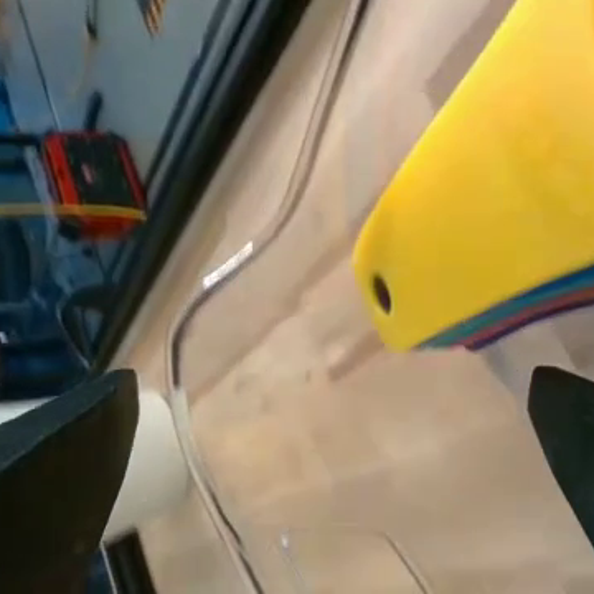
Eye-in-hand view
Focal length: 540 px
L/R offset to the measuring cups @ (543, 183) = 2.8 centimeters right.
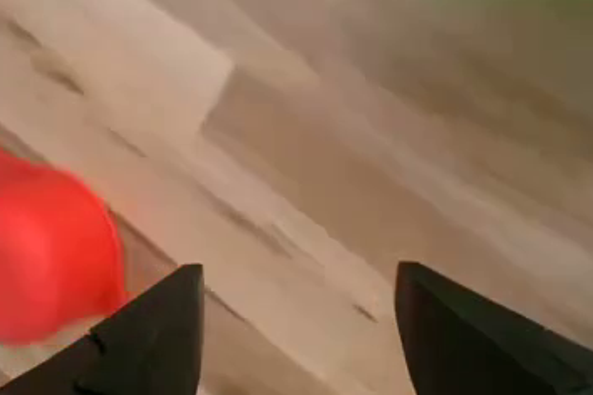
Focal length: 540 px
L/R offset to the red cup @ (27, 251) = 10.1 centimeters left.
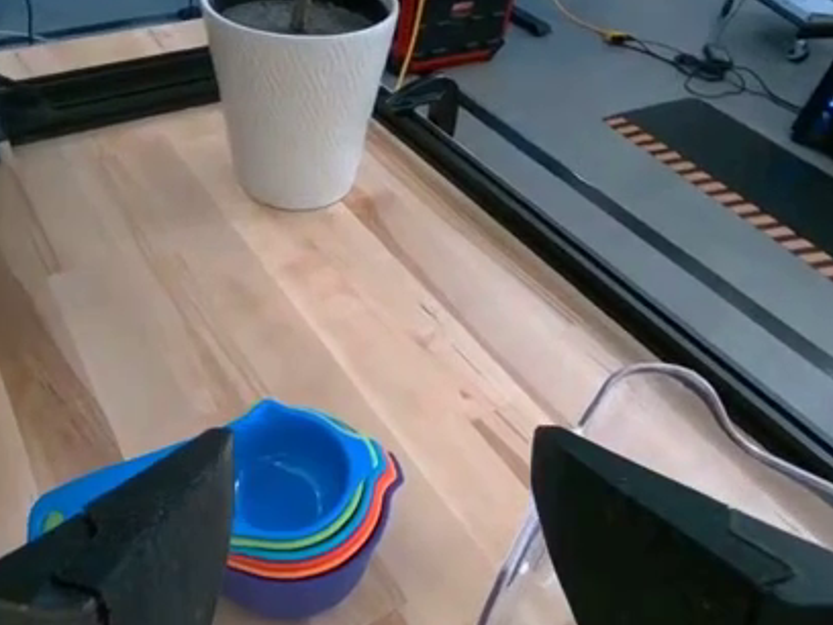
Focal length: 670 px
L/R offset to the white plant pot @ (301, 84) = 3.0 centimeters left.
